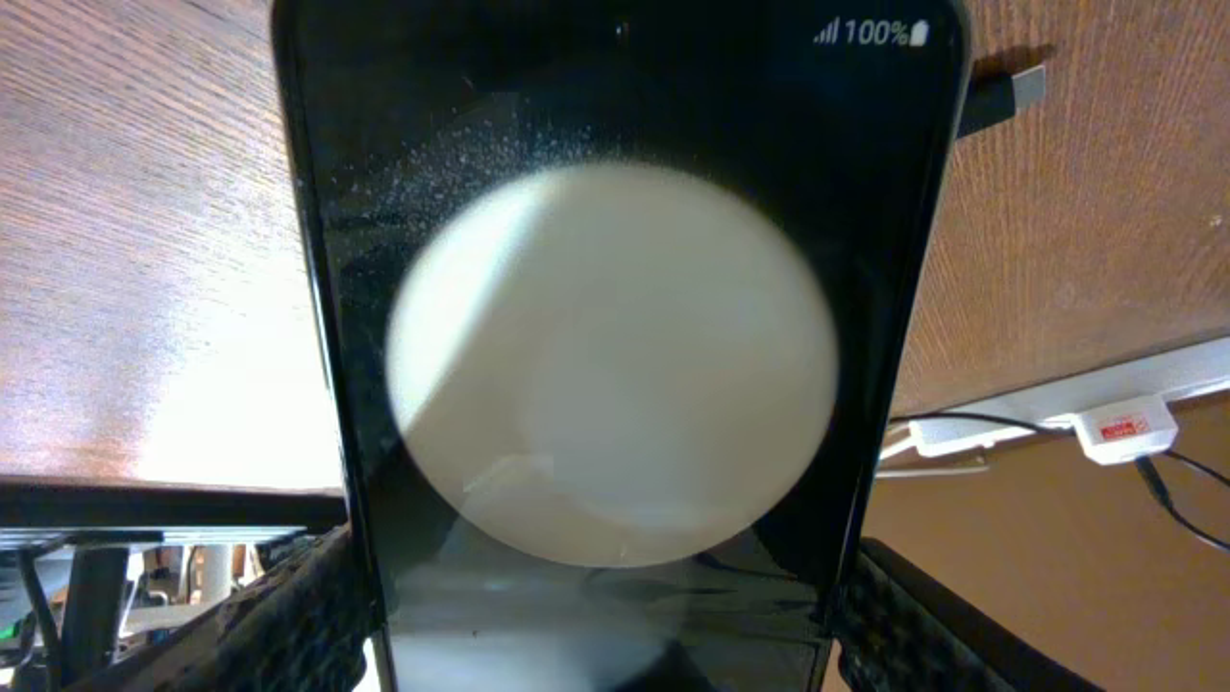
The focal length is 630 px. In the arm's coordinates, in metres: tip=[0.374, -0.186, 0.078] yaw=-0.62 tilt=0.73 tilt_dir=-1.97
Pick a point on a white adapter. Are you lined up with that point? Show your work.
White adapter: pixel (1129, 429)
Going straight down, the gripper lands at: (609, 567)
Offset right in the image: about 0.344 m
Offset up in the image: about -0.284 m, ignoring height (the point only appears above the landing spot because of the viewpoint)
Image right, in the arm's axes = (cos(yaw), sin(yaw)) = (cos(-0.62), sin(-0.62)) = (0.814, -0.581)
Image up, in the arm's axes = (-sin(yaw), cos(yaw)) = (0.581, 0.814)
Move = offset right * image right + offset up * image up = 0.344 * (0.814, -0.581) + (-0.284) * (0.581, 0.814) = (0.115, -0.431) m
New position = tip + move = (0.374, -0.186) + (0.115, -0.431) = (0.489, -0.617) m
Length of the move = sqrt(0.115^2 + (-0.431)^2) = 0.446 m
Lined up (within 0.02 m)? 0.446 >= 0.02, so no
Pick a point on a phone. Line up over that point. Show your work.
Phone: pixel (783, 98)
Going straight down, the gripper lands at: (609, 567)
Offset right in the image: about 0.023 m
Offset up in the image: about 0.056 m
Image right, in the arm's axes = (cos(yaw), sin(yaw)) = (cos(-0.62), sin(-0.62)) = (0.814, -0.581)
Image up, in the arm's axes = (-sin(yaw), cos(yaw)) = (0.581, 0.814)
Move = offset right * image right + offset up * image up = 0.023 * (0.814, -0.581) + 0.056 * (0.581, 0.814) = (0.051, 0.032) m
New position = tip + move = (0.374, -0.186) + (0.051, 0.032) = (0.425, -0.154) m
Length of the move = sqrt(0.051^2 + 0.032^2) = 0.060 m
Lined up before moving (within 0.02 m)? 0.060 >= 0.02, so no
